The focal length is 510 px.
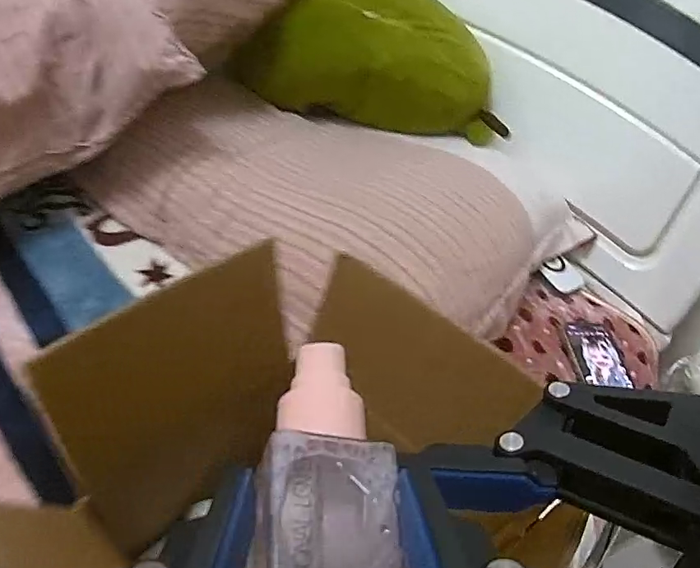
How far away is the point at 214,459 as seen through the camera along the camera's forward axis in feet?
0.835

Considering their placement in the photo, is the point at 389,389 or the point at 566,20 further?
the point at 566,20

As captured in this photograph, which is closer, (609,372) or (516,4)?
(609,372)

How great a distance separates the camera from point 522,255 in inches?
20.11

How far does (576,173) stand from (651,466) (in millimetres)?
585

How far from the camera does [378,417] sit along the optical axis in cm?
24.9

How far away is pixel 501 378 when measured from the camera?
0.684 ft

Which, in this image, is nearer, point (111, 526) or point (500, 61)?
point (111, 526)

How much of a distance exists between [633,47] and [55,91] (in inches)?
25.84

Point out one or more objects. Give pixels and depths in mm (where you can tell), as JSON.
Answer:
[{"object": "open cardboard box", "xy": [164, 417], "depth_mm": 209}, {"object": "green plush", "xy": [368, 48], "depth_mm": 547}, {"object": "white headboard", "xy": [615, 62], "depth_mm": 545}, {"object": "clear square bottle", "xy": [330, 555]}]

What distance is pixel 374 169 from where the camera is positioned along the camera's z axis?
0.511 m

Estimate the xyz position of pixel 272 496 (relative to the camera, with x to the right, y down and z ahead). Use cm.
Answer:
(-1.7, 4.6, 10.1)

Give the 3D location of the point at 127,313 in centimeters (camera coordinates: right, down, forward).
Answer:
(-8.5, 1.0, 18.1)

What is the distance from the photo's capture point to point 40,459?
27.8 cm

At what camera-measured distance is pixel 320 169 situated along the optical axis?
0.505 m

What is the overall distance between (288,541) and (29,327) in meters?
0.368

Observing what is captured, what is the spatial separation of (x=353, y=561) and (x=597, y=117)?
647 millimetres

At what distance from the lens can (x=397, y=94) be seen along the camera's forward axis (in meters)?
0.568
